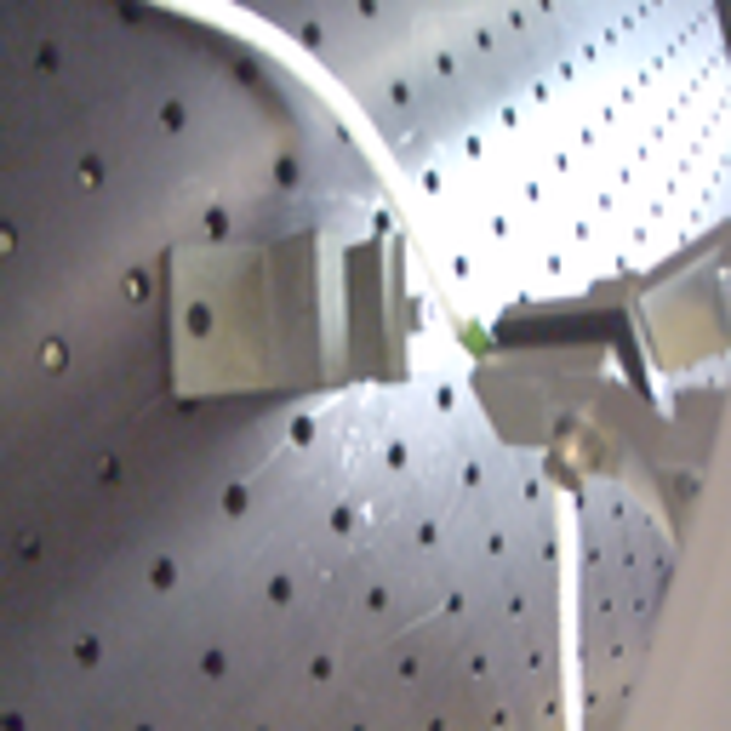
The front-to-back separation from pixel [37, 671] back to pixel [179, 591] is 0.9 inches.
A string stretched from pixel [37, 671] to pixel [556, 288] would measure 8.2 inches.
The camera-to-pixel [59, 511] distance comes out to 5.0 inches.
